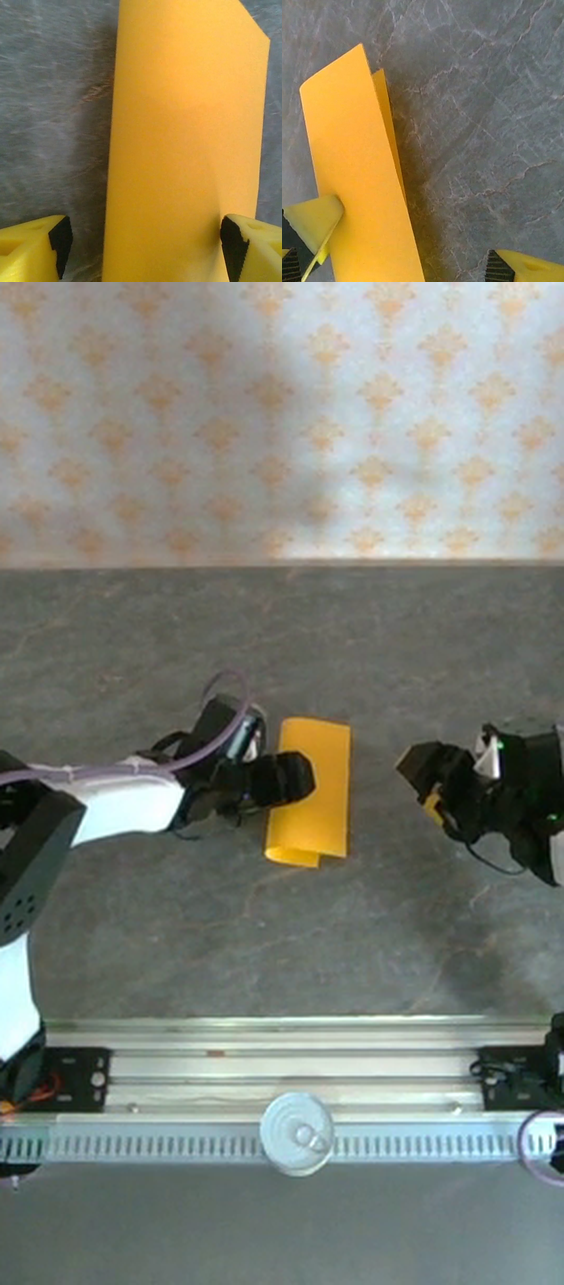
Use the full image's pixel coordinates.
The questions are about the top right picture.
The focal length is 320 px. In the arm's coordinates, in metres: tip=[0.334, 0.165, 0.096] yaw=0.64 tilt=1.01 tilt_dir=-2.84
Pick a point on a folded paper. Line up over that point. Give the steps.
Folded paper: at (357, 198)
Going straight down, the gripper lands at: (544, 209)
Gap right in the image: about -0.109 m
Gap up in the image: about -0.019 m (measured in the arm's xy plane; from this camera angle, the point appears above the landing spot)
Image right, in the arm's axes = (cos(yaw), sin(yaw)) = (cos(0.64), sin(0.64)) = (0.802, 0.597)
Image up, in the arm's axes = (-sin(yaw), cos(yaw)) = (-0.597, 0.802)
Move = gap right * image right + gap up * image up = -0.109 * (0.802, 0.597) + (-0.019) * (-0.597, 0.802) = (-0.076, -0.080) m
Target = tip + move = (0.334, 0.165) + (-0.076, -0.080) = (0.258, 0.085) m
Distance to move = sqrt((-0.076)^2 + (-0.080)^2) = 0.110 m
Lined up to begin with (within 0.02 m)? 0.110 >= 0.02, so no
